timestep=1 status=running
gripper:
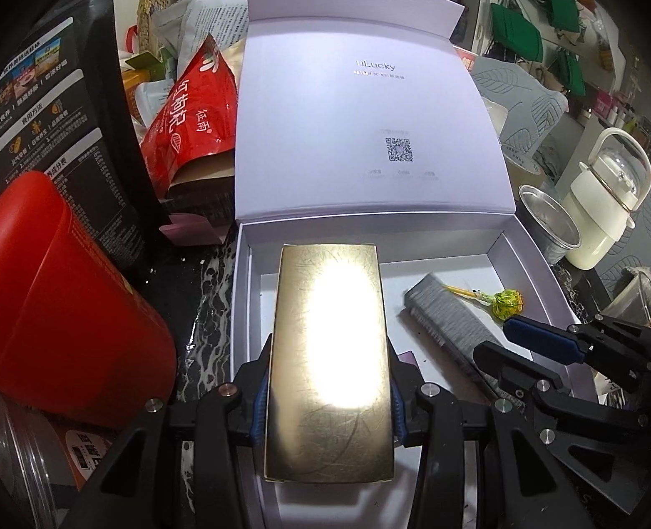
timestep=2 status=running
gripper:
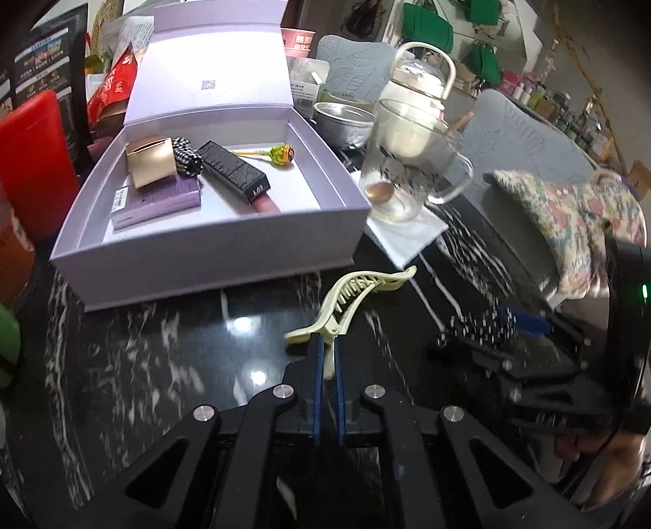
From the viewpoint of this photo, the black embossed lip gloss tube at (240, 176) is 20.3 cm away.
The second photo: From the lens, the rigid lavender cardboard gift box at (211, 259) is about 14.7 cm away.
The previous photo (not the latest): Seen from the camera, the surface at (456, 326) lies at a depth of 14.1 cm.
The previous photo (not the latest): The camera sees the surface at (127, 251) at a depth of 15.8 cm.
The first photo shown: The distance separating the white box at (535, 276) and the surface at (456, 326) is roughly 9.5 cm.
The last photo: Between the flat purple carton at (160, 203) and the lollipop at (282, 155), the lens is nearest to the flat purple carton.
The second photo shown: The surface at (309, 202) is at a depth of 24.4 cm.
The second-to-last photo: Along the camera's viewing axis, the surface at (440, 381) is 14.6 cm out.
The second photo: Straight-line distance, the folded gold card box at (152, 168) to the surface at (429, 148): 23.8 cm.
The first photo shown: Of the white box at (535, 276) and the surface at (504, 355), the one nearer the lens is the surface at (504, 355).
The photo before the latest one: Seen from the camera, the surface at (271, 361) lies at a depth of 8.6 cm.
